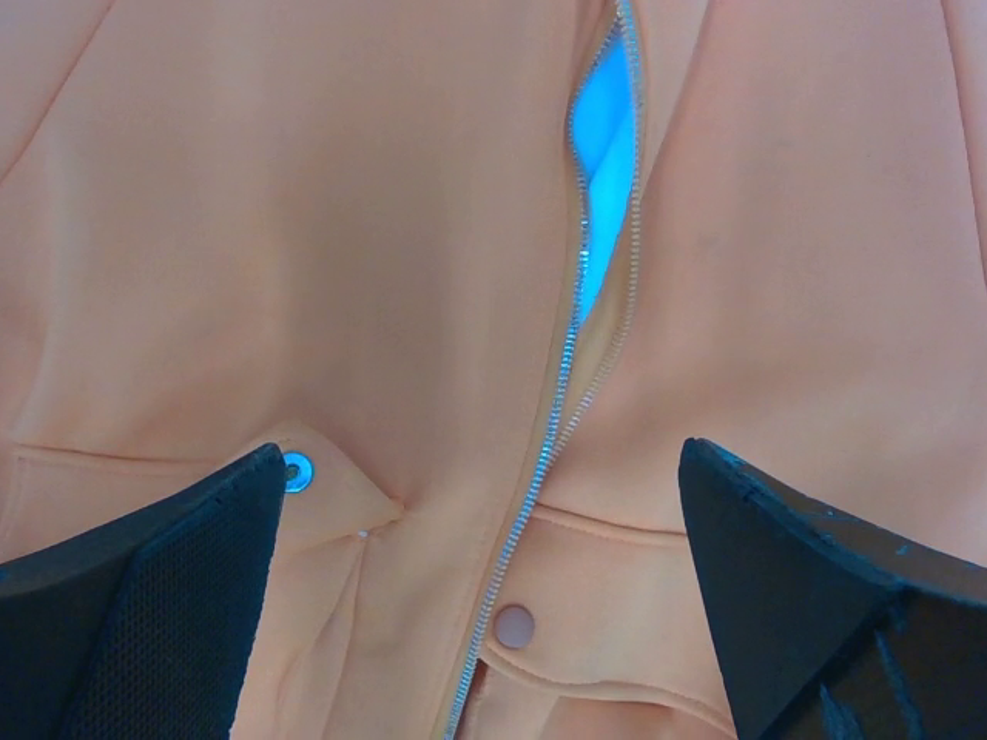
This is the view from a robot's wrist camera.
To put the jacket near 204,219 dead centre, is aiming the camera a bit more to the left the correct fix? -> yes
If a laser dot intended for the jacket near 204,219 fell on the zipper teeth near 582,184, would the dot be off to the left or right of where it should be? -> right
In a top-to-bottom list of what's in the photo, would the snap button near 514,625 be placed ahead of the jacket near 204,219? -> no
